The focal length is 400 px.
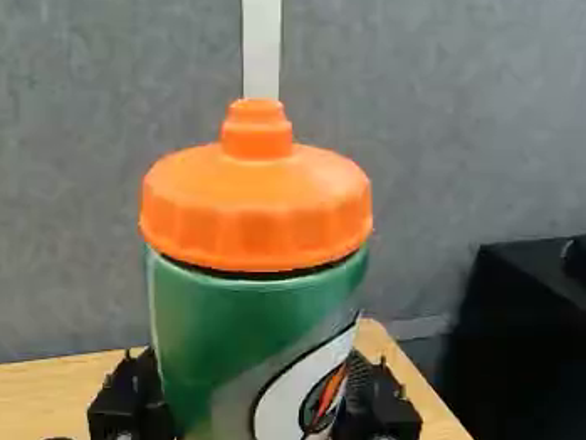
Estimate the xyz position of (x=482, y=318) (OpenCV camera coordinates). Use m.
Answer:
(0.291, 0.154, 0.635)

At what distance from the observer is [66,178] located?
1.459ft

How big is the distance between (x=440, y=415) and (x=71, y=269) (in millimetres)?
475

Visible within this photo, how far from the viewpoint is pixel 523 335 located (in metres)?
0.563

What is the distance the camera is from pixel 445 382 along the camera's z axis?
73.4 cm

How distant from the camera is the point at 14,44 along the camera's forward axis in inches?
15.41

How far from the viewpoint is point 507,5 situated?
0.537 m

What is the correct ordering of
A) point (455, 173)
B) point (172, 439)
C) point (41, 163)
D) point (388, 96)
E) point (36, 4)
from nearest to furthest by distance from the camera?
point (172, 439)
point (36, 4)
point (41, 163)
point (388, 96)
point (455, 173)

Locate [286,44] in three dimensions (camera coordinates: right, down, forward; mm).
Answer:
(-10, -192, 474)

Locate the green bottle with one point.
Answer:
(217,340)

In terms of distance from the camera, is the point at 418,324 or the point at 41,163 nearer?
the point at 41,163

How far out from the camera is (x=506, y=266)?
591 millimetres

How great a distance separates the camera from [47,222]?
453 millimetres

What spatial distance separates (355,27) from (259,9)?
11.2cm

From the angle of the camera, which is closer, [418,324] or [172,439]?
[172,439]

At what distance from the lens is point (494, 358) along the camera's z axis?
61.4 centimetres

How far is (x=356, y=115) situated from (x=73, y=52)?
0.327 metres

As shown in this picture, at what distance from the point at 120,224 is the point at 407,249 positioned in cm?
41.2
